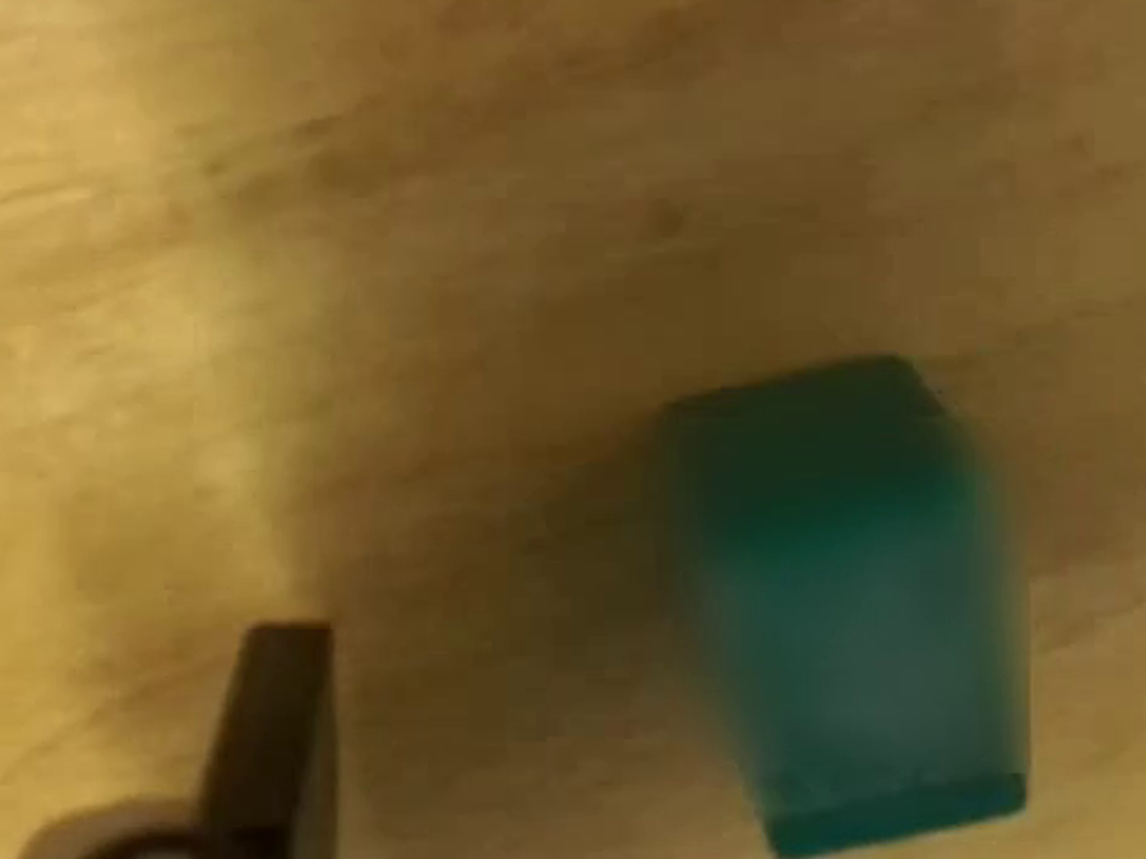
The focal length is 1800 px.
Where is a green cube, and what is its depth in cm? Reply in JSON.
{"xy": [838, 515], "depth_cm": 14.8}
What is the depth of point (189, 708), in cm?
18.9
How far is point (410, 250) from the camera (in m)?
0.17
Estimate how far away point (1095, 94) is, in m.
0.17
